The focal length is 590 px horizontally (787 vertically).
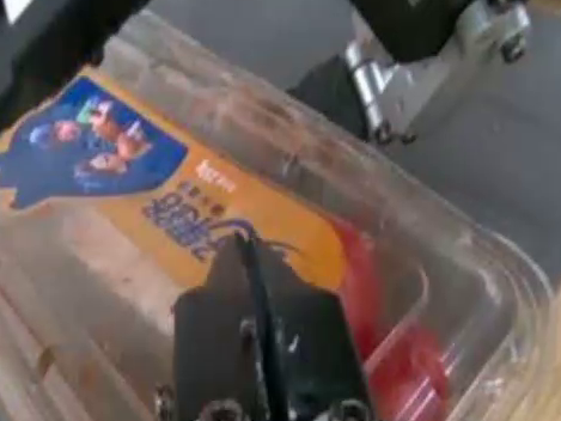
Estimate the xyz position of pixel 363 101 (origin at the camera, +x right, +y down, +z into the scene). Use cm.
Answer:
(2.5, -2.5, 18.9)

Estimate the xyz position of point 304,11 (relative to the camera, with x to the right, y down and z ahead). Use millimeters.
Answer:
(10, -74, 302)

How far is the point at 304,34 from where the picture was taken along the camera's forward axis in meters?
0.287

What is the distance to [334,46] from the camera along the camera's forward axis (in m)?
0.279

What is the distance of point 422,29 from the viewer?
14.7cm

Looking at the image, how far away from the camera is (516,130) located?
0.775 feet

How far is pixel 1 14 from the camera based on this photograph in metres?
0.107

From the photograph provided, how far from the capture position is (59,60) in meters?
0.107

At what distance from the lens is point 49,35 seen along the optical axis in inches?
4.02

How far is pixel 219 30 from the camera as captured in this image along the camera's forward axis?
291 millimetres

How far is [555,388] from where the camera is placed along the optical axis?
6.54 inches
